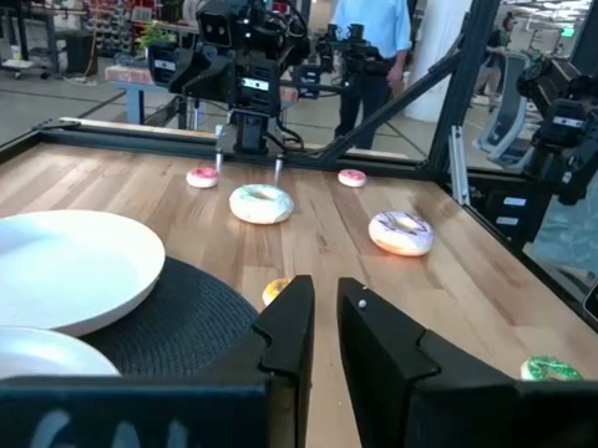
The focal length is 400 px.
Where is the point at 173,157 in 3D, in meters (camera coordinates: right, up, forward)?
(-0.224, 0.119, 0.720)

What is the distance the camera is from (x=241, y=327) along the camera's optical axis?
0.344m

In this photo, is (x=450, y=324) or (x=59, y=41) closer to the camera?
(x=450, y=324)

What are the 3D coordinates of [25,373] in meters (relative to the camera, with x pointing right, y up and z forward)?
(-0.180, -0.099, 0.260)

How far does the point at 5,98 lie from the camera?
3.455m

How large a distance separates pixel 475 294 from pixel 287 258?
0.698ft

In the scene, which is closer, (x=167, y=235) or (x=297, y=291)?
(x=297, y=291)

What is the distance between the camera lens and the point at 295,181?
0.688m

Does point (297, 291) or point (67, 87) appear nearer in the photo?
point (297, 291)

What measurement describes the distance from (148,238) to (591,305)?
463 millimetres

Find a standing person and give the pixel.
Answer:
[388, 25]

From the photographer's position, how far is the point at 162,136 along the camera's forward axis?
0.763 m

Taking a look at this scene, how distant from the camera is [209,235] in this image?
48.1 cm

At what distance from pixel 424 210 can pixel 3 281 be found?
0.555 meters

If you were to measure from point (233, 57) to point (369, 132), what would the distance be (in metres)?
0.315

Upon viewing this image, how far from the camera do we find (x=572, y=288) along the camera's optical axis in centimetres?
47.8

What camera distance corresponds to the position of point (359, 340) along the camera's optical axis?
0.276 feet

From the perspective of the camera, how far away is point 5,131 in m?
2.718
